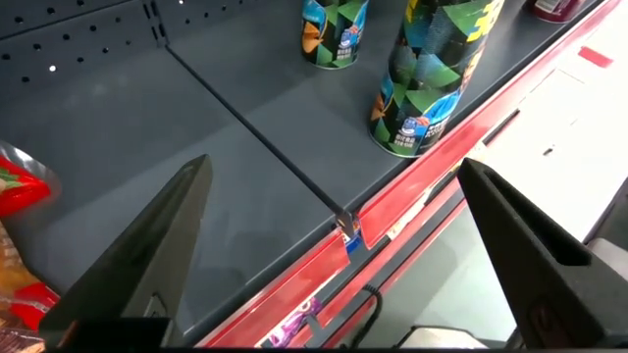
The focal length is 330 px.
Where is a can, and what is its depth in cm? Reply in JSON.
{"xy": [335, 18], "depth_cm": 31.7}
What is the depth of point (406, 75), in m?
0.242
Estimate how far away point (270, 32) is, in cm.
39.7
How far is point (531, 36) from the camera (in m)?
0.424
